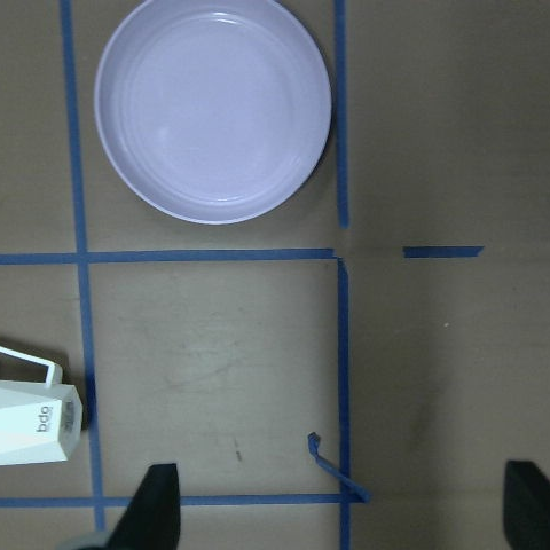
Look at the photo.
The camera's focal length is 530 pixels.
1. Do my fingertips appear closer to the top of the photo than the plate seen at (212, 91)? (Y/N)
N.
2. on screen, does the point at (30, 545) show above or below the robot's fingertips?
Below.
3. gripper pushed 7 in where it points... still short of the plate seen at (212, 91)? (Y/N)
Y.
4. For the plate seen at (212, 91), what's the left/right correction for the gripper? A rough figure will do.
Left: 0.09 m.
